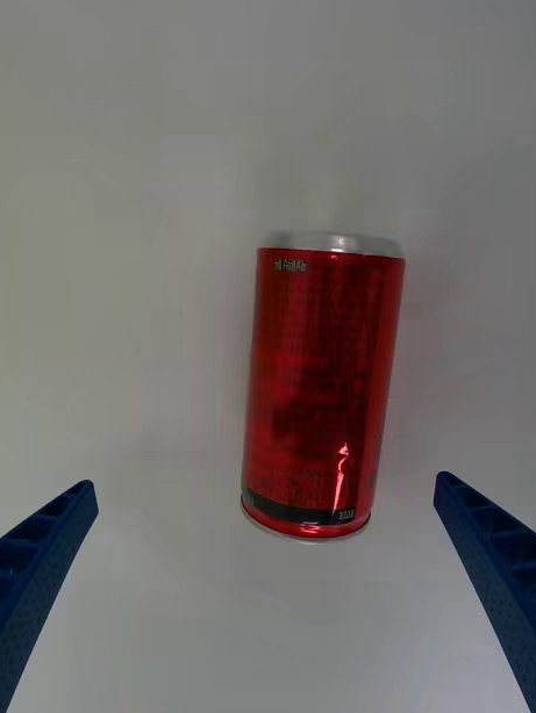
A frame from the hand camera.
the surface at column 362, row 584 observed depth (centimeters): 19.9
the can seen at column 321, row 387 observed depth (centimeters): 15.0
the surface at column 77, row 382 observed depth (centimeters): 23.7
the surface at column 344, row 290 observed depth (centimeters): 14.3
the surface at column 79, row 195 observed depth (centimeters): 21.8
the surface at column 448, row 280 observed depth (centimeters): 17.3
